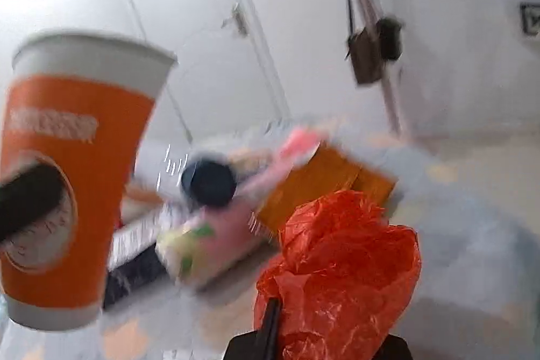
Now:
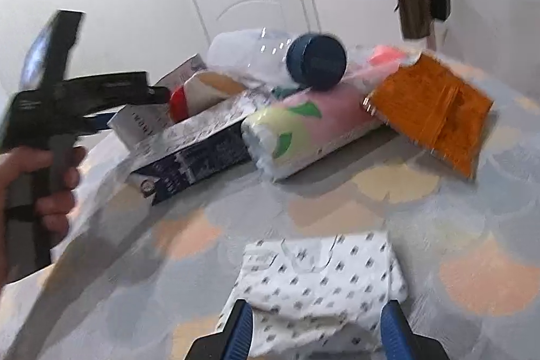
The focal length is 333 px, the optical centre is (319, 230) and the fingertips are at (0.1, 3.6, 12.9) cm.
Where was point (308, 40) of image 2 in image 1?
[194, 169]
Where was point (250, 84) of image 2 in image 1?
[165, 199]
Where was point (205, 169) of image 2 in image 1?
[138, 278]
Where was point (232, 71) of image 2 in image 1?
[151, 184]
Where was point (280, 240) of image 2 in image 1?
[190, 350]
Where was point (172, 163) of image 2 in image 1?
[110, 275]
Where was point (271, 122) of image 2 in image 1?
[175, 245]
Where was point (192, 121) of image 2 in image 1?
[125, 233]
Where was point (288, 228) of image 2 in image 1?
[199, 338]
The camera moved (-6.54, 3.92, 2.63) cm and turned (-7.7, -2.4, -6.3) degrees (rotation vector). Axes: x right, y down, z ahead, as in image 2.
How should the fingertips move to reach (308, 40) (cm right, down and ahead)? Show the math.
Same point in image 1: (194, 169)
Lens distortion: too large to triangulate
Depth ≈ 19.3 cm
Right of the camera ≈ -0.8 cm
Down from the camera ≈ -12.5 cm
Offset = (right, down, depth) - fingertips = (-0.8, -12.5, 19.3) - (0.1, 3.6, 12.9) = (-0.9, -16.1, 6.4) cm
Would the fingertips close on that exact spot? no
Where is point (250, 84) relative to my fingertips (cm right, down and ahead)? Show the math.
Same point in image 1: (165, 199)
Lens distortion: too large to triangulate
Depth ≈ 26.2 cm
Right of the camera ≈ -5.9 cm
Down from the camera ≈ -12.6 cm
Offset = (right, down, depth) - fingertips = (-5.9, -12.6, 26.2) - (0.1, 3.6, 12.9) = (-6.0, -16.2, 13.3) cm
Would the fingertips close on that exact spot? no
